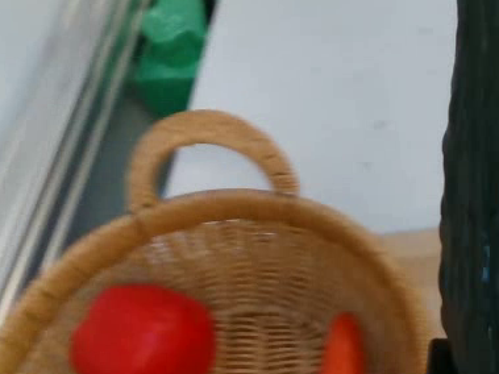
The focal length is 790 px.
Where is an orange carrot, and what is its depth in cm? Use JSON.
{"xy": [344, 361], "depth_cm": 45.5}
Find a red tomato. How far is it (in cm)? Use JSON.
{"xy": [142, 352], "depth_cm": 44.4}
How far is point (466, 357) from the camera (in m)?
0.15
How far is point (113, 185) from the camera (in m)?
0.82
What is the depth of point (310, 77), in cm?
66.7
